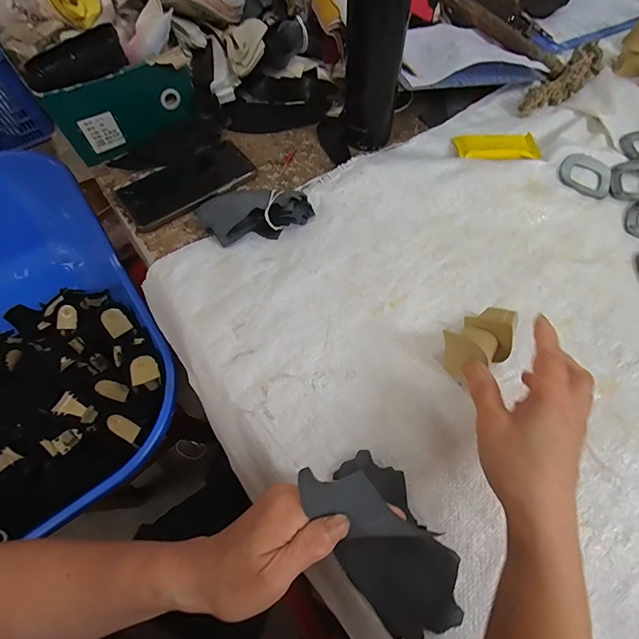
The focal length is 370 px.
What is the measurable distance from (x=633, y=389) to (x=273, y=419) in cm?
34.0

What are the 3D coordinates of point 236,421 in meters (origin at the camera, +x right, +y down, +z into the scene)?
(-0.078, 0.096, 0.346)

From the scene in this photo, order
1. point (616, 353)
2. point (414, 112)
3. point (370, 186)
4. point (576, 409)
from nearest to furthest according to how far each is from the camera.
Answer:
point (576, 409) → point (616, 353) → point (370, 186) → point (414, 112)

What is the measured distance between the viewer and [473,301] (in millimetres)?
390

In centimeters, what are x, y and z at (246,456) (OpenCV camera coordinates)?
(-6.8, 12.7, 34.2)

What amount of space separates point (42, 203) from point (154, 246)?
0.407 metres

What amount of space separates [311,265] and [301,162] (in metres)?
0.174

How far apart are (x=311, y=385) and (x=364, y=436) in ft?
0.222

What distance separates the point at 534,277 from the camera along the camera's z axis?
0.403 metres

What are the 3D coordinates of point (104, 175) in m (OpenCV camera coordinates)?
(-0.283, -0.189, 0.482)

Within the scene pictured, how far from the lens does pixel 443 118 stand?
52.1cm

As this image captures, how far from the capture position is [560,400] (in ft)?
0.768

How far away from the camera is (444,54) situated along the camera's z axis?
1.578 feet

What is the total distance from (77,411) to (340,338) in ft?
1.018

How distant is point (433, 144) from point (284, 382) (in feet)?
1.263

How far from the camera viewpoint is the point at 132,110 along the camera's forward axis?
46.9cm

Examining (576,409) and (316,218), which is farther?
(316,218)

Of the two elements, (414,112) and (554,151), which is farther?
(414,112)

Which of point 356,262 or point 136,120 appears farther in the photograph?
point 136,120

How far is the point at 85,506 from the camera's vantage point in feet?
1.314

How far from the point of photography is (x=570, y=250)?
41.7 cm

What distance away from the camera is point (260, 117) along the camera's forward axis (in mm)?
525

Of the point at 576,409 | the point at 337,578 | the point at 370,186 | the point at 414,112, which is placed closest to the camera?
the point at 576,409
